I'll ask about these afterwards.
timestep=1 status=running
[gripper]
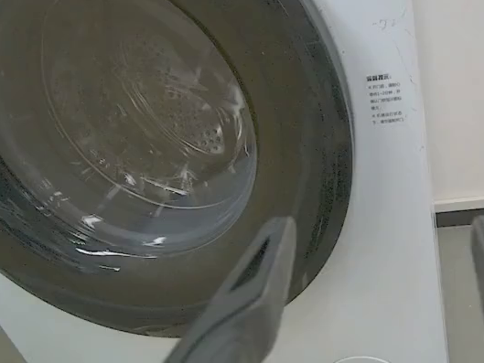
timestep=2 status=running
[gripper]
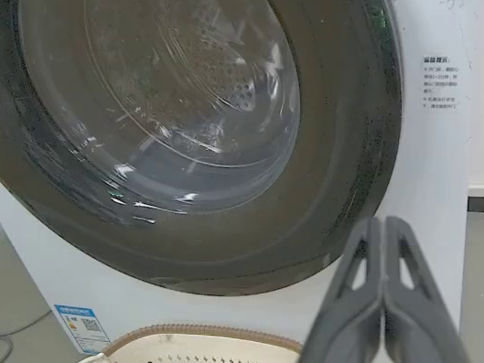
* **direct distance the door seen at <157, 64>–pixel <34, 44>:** 5 inches.
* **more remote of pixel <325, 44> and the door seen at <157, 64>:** The door seen at <157, 64>.
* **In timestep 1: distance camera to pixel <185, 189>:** 22 inches.
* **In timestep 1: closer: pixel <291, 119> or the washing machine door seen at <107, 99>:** Pixel <291, 119>.
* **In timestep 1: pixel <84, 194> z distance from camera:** 24 inches.
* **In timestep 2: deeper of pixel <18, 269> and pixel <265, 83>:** Pixel <18, 269>.
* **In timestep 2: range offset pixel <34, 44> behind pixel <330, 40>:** 7 inches.
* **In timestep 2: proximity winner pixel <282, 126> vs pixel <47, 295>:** Pixel <282, 126>.
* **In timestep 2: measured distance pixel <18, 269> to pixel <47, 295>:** 18 inches.
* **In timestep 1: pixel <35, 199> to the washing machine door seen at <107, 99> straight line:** 6 inches.
